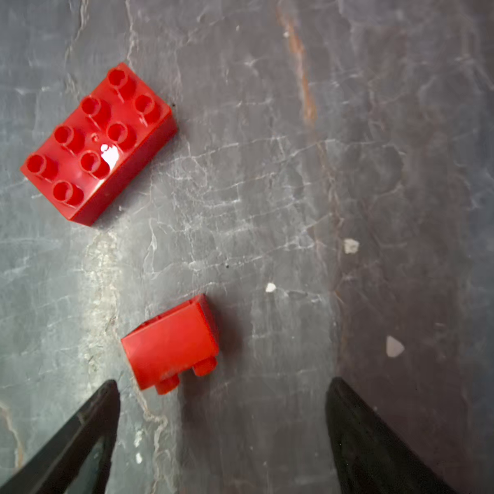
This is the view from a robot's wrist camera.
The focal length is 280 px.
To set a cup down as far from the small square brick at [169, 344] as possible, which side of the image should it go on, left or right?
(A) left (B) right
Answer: (B) right
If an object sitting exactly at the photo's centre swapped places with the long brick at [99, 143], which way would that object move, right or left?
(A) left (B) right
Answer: (A) left
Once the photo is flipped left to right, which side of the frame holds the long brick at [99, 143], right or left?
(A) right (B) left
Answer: (A) right
